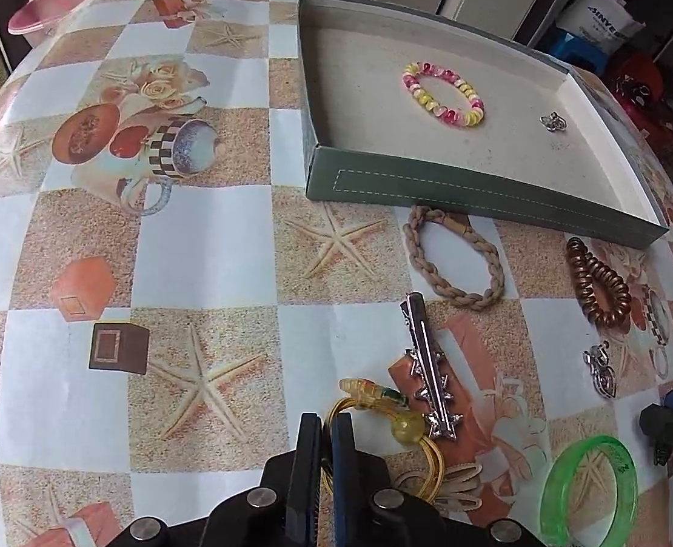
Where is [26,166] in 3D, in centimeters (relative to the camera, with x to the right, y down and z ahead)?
(-17.2, -6.9, 15.2)

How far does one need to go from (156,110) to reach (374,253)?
0.155 meters

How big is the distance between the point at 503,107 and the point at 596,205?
0.421 ft

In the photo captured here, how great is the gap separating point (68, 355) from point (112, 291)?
0.033m

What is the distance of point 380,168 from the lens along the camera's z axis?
0.166 m

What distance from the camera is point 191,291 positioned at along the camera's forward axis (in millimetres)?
149

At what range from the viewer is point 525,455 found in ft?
0.479

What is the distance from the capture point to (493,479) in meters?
0.138

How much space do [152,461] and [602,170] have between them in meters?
0.402

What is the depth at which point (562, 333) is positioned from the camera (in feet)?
0.600

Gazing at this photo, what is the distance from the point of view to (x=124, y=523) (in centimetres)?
9.9

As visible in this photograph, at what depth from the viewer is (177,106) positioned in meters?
0.197

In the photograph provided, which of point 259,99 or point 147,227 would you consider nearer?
point 147,227

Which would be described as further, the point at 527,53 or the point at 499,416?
the point at 527,53

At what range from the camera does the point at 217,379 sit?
0.447 ft

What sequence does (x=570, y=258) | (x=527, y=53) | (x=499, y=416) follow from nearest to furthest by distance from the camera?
(x=499, y=416) < (x=570, y=258) < (x=527, y=53)

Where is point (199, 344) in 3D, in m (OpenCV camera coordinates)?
(-0.055, 0.028, 0.141)

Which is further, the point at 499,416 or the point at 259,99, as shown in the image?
the point at 259,99

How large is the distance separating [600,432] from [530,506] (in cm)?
6.8

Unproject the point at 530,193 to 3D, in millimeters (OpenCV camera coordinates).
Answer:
(106, -47, 184)

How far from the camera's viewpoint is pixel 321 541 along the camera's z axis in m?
0.114

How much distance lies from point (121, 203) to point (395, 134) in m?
0.160

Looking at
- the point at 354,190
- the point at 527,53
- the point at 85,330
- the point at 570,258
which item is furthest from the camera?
the point at 527,53
